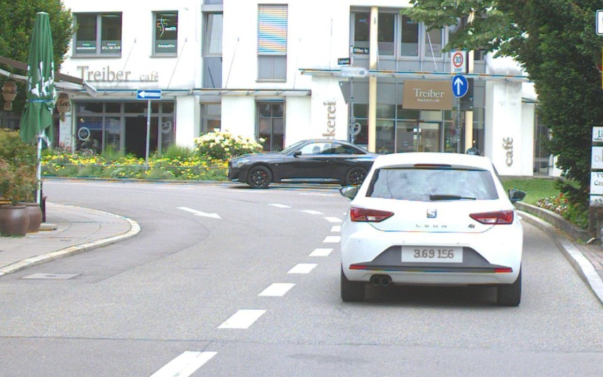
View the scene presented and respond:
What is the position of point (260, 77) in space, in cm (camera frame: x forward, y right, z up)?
(6502, -145, 388)

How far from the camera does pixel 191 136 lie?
216 feet

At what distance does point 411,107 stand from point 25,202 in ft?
121

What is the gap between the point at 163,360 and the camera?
12.9 m

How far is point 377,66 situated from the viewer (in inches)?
2224

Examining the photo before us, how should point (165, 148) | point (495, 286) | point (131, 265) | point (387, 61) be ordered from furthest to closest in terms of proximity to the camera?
1. point (387, 61)
2. point (165, 148)
3. point (131, 265)
4. point (495, 286)

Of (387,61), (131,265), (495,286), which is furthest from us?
(387,61)

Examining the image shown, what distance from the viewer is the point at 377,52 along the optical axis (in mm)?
56619

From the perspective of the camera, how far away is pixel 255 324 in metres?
15.5

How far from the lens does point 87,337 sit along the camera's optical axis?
1438 centimetres

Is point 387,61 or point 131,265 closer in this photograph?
point 131,265

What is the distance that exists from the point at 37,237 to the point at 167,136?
43.1 metres

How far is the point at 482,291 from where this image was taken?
16.7 metres

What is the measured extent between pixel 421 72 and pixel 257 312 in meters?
47.0

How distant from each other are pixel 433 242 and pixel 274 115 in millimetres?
48572

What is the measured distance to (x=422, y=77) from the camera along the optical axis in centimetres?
6299

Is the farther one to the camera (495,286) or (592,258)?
(592,258)

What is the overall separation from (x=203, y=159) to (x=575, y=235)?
29.9 m

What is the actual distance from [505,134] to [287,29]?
8.67 metres

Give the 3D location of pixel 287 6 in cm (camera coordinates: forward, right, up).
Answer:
(6489, -48, 639)

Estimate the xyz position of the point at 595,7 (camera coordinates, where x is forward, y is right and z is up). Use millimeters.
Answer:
(26078, 4203, 2574)

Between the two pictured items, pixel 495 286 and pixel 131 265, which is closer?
pixel 495 286

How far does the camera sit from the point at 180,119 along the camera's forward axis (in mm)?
57237
